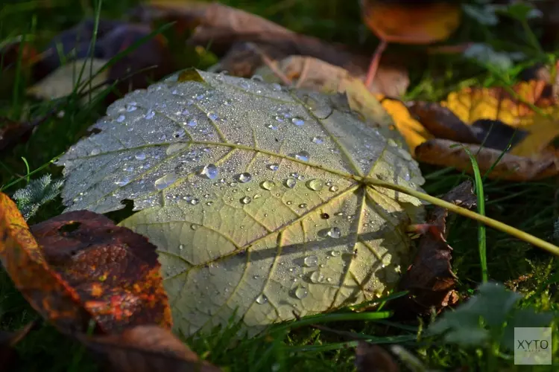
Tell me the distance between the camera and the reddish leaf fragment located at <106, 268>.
215mm
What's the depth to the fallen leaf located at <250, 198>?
235mm
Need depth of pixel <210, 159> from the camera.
242mm
